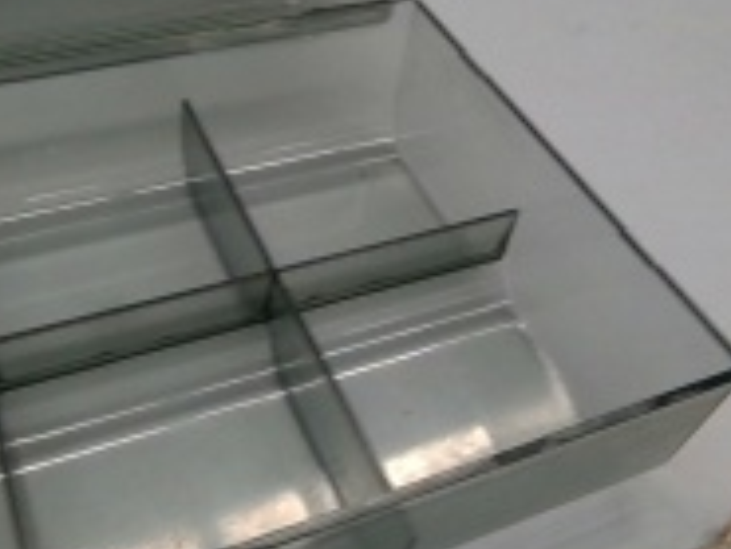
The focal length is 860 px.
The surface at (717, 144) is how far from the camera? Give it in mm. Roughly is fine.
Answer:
273
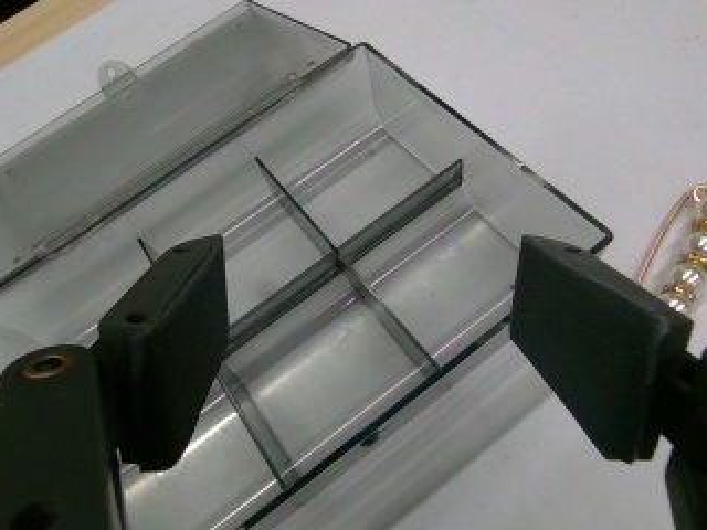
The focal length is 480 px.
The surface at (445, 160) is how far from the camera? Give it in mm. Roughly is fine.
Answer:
197
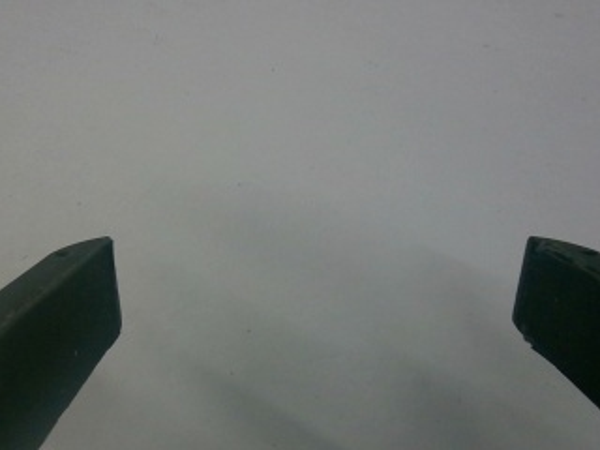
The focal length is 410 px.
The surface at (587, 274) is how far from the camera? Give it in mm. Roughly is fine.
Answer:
77
